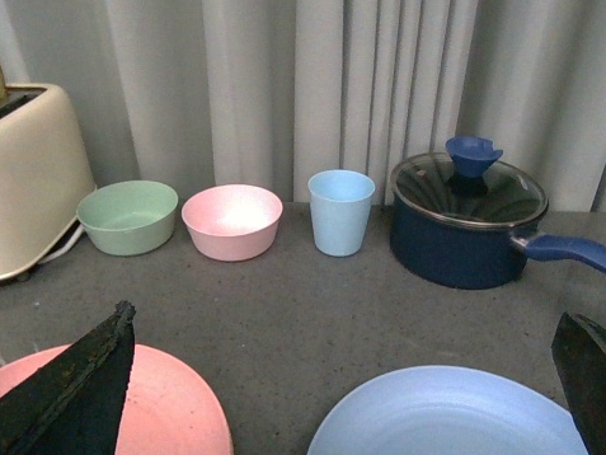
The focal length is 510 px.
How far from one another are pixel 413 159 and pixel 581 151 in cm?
21.7

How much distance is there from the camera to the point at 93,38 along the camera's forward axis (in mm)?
613

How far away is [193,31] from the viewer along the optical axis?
60.0cm

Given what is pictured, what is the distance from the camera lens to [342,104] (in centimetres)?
60.8

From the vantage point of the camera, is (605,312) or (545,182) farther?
(545,182)

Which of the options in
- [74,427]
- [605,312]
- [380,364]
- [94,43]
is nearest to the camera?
[74,427]

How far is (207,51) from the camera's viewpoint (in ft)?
1.899

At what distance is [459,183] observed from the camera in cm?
56.2

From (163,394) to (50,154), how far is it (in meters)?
0.321

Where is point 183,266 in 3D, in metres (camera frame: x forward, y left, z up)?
(0.566, 0.133, -0.043)

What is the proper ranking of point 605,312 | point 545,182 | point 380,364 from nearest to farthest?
point 380,364, point 605,312, point 545,182

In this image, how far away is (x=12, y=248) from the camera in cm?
51.2

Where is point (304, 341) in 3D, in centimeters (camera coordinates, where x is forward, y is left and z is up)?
(47.3, -0.1, -10.5)

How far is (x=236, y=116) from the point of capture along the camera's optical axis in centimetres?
60.9

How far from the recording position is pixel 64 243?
0.595 meters

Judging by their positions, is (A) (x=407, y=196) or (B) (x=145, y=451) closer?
(B) (x=145, y=451)

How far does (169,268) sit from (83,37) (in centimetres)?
31.1

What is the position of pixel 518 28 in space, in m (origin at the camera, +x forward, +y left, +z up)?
(0.556, -0.241, 0.222)

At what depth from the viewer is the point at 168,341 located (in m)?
0.471

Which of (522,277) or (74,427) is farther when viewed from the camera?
(522,277)

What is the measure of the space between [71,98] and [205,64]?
0.185m

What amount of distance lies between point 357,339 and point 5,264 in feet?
1.192

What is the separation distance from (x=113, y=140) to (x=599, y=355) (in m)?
0.700
